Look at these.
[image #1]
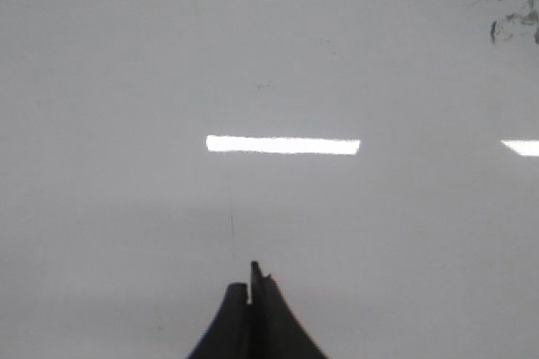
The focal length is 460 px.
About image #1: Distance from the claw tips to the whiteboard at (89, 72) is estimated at 253 mm.
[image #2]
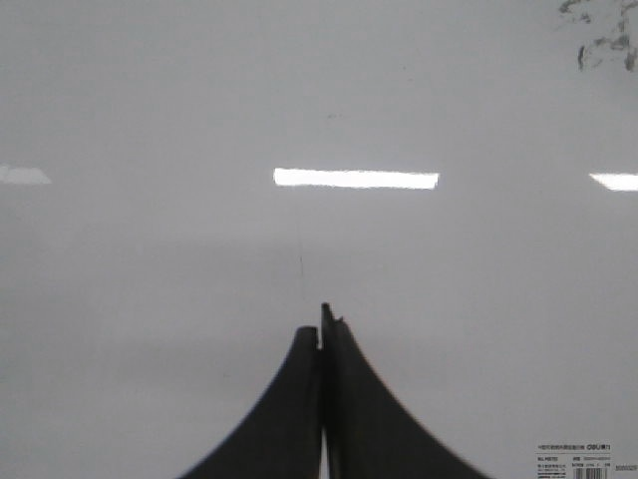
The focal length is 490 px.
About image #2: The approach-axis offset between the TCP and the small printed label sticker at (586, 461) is 136 mm.
